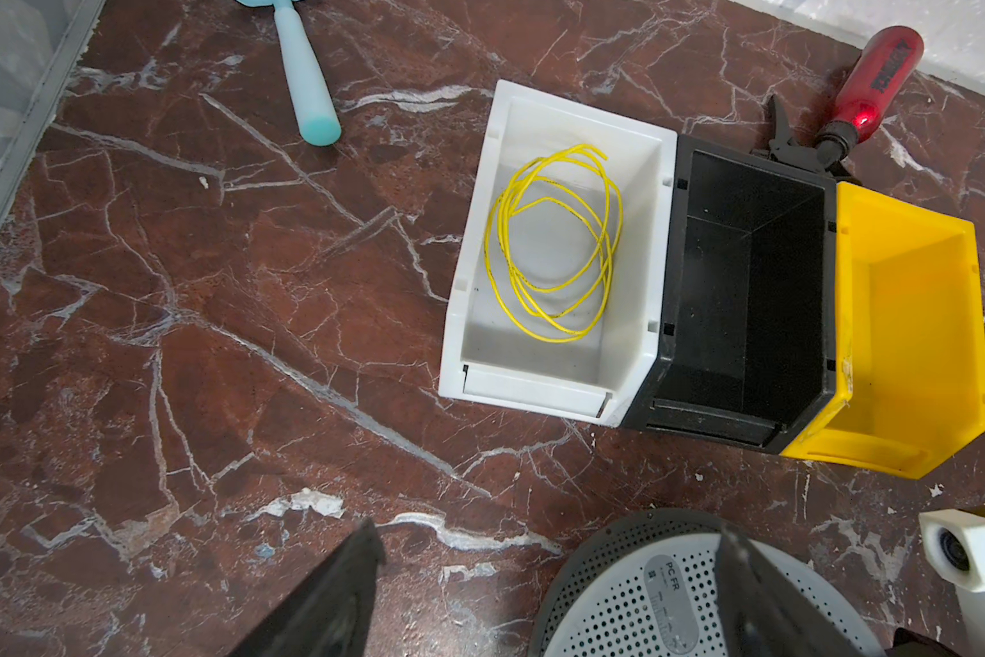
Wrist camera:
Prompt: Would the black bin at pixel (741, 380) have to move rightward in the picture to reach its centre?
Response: no

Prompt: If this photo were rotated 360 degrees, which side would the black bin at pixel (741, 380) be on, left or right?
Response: right

